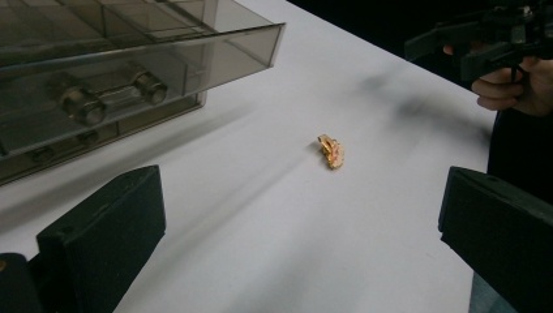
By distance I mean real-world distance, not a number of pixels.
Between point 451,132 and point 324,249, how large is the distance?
0.932 ft

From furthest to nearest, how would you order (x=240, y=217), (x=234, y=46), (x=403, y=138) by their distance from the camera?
(x=403, y=138)
(x=240, y=217)
(x=234, y=46)

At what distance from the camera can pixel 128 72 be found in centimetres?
10.8

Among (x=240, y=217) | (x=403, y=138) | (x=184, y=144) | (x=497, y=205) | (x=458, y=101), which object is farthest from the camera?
(x=458, y=101)

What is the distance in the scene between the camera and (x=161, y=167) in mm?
200

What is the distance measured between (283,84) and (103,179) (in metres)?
0.224

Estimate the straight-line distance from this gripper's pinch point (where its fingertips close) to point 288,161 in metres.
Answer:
0.129

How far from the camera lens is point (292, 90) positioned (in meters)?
0.334

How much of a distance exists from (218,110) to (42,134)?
0.177 meters

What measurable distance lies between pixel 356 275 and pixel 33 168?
0.206 metres

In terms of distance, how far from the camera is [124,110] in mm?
106

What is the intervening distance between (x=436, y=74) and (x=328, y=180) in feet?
1.576

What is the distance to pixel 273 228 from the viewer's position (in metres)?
0.189

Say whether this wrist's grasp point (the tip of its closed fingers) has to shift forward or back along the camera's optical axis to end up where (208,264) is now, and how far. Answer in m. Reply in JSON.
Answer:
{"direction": "forward", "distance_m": 0.046}

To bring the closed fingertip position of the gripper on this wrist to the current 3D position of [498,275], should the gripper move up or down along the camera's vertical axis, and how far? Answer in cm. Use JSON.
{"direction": "down", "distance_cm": 2.2}

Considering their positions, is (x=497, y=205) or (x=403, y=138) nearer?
(x=497, y=205)

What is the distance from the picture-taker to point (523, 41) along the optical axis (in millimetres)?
250

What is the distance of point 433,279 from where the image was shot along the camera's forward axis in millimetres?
193

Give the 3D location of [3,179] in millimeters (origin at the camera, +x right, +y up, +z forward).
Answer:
(-151, -12, 155)

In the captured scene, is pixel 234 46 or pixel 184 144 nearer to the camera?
pixel 234 46

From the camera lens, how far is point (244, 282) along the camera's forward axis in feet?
0.518

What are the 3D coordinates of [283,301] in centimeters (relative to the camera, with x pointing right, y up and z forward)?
(0.4, -8.0, 15.6)

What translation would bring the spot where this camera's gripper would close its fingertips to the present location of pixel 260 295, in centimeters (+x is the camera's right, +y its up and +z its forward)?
(-1.9, -6.9, 4.1)

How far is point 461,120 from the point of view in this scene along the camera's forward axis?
1.327 feet

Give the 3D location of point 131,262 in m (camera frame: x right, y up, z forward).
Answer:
(-0.035, -0.026, 0.068)

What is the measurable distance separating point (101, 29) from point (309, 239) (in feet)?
0.590

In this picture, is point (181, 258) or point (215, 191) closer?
point (181, 258)
